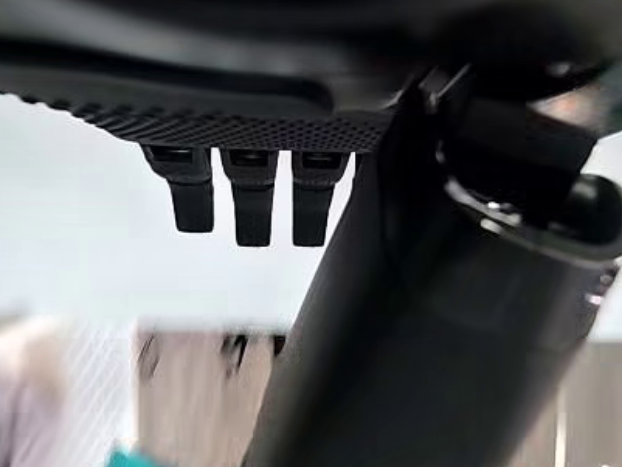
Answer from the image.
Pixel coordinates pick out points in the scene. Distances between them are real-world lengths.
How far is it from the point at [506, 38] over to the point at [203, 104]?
~4.3 centimeters
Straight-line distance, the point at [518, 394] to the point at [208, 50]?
~6.2 centimeters
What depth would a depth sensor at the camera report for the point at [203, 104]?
~7.3 centimeters
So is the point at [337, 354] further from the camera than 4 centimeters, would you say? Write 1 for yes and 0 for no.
1
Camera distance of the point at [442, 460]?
~7.1 centimeters
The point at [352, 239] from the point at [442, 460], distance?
~3.6 centimeters
